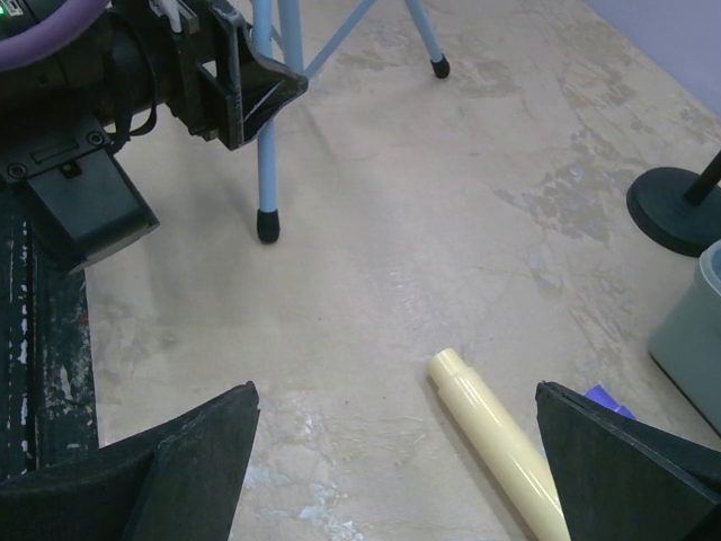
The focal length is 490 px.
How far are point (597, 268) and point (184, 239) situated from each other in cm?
36.1

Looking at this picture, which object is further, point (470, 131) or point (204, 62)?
point (470, 131)

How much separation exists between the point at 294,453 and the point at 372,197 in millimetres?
239

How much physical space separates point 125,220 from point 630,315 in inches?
14.77

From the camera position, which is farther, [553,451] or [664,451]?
[553,451]

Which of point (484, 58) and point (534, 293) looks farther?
point (484, 58)

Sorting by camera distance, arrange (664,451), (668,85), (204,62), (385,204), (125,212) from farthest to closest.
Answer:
1. (668,85)
2. (385,204)
3. (204,62)
4. (125,212)
5. (664,451)

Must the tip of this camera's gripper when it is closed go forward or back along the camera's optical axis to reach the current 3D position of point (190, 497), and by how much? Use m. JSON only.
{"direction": "back", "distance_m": 0.045}

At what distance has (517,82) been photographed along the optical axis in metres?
0.58

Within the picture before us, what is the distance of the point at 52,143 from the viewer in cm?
24.4

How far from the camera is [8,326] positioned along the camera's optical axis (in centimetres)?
37.4

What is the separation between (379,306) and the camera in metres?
0.39

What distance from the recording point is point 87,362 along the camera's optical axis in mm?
363

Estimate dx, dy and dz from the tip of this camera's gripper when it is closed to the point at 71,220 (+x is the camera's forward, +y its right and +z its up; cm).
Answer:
(10.3, -15.0, 6.2)

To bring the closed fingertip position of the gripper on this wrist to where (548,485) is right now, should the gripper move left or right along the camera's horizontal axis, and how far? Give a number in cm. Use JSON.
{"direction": "right", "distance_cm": 10.2}

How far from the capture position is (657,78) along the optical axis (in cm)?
60.1

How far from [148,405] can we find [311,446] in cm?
11.5

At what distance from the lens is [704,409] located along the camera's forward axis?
329mm

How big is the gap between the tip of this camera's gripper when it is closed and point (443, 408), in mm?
213

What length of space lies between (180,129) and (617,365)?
0.46 metres

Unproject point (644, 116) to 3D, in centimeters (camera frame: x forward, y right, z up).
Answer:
(55.2, 33.8, 18.3)

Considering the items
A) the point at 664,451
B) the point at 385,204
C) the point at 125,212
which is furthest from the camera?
the point at 385,204

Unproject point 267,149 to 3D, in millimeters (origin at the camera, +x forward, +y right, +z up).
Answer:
(390, -72, 95)

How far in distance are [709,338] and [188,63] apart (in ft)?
1.19

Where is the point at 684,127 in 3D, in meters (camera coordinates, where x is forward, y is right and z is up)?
(0.543, 0.383, 0.169)

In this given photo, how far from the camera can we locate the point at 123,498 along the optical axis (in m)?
0.08

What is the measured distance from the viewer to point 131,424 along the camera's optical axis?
0.34 meters
